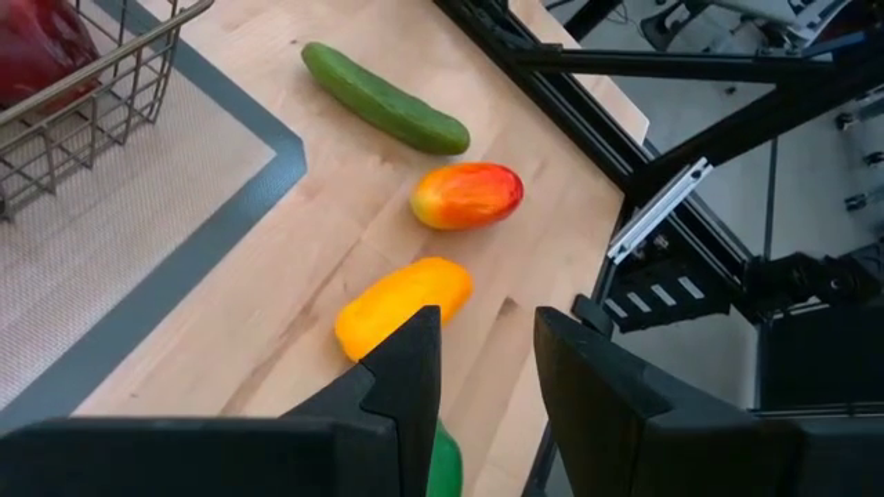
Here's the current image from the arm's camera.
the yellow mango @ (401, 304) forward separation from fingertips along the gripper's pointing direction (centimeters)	18.2
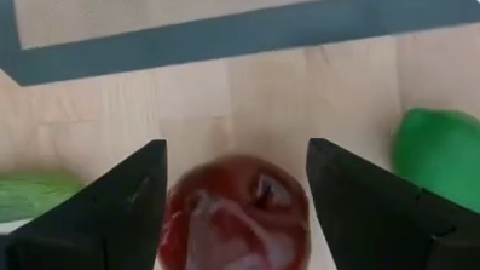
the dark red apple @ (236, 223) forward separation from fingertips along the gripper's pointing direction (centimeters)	4.5
